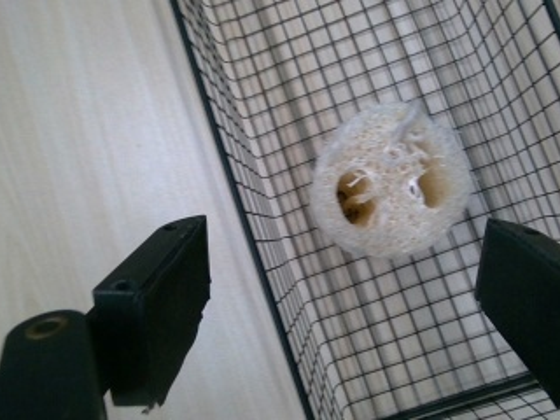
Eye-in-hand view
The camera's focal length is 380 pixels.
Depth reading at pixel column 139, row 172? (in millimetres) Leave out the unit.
251
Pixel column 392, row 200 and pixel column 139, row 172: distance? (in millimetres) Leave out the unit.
171
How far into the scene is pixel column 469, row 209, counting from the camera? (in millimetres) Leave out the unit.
217
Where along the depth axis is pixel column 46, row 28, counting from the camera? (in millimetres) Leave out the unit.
269
